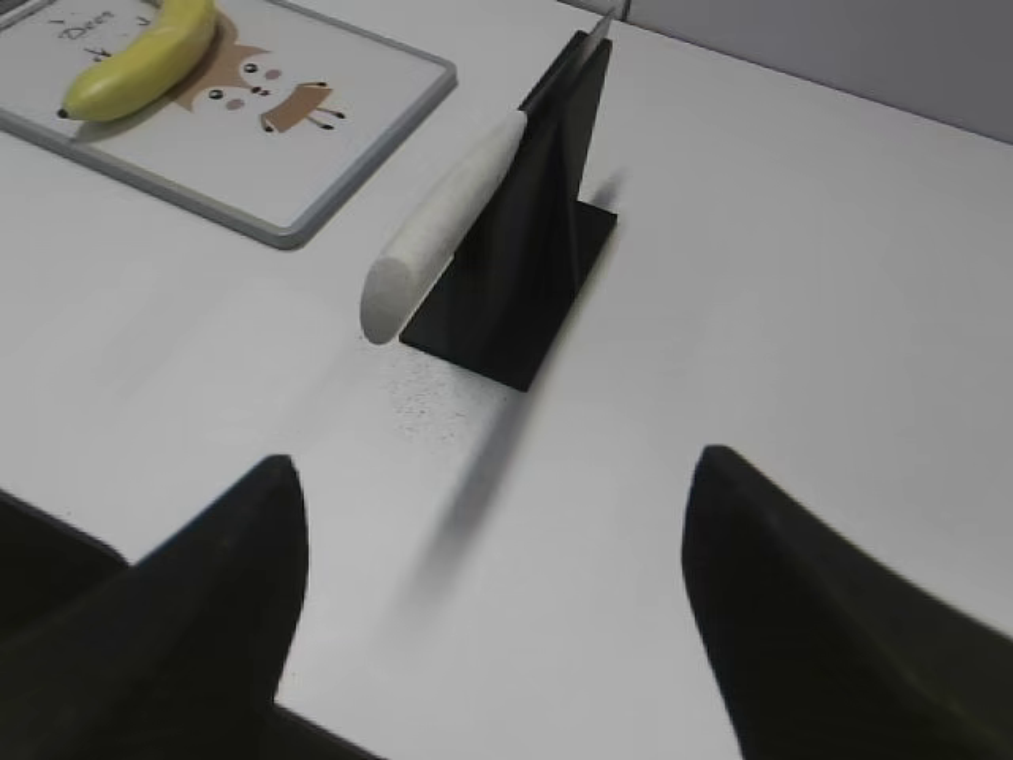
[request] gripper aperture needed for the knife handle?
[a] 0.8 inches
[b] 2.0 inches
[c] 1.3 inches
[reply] a
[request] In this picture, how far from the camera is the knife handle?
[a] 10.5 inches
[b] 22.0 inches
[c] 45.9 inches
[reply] a
